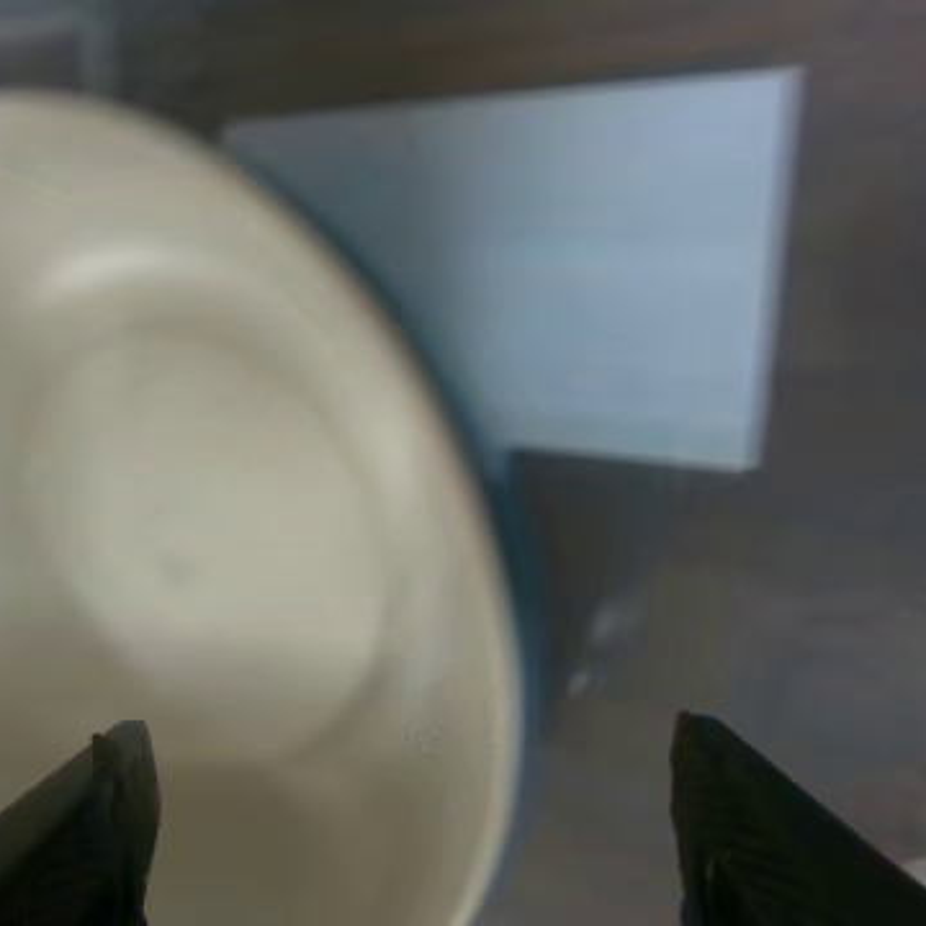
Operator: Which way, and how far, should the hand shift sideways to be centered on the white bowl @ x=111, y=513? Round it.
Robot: Left by 3 in
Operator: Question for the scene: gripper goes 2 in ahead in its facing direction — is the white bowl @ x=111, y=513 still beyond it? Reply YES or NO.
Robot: YES
